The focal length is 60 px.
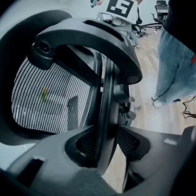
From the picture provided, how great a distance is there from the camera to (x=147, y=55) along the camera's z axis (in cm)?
86.8

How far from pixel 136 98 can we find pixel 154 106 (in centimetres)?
33.6

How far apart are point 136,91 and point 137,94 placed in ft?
0.212

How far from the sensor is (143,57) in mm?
925

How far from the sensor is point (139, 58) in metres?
0.984

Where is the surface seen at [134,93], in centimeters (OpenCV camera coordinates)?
(67.1, -8.8, 93.9)

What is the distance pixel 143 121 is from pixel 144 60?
50.31 inches

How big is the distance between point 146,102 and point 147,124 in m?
0.362

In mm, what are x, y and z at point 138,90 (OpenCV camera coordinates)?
(736, -129, 895)

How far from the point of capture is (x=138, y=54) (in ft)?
3.378

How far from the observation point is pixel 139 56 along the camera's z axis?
0.998m

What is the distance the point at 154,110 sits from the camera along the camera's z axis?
25.57 inches

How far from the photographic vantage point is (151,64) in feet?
2.595

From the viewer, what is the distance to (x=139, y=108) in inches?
32.22

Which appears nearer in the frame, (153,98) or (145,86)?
(153,98)

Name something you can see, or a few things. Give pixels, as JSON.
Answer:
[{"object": "mesh backrest", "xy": [57, 99]}]
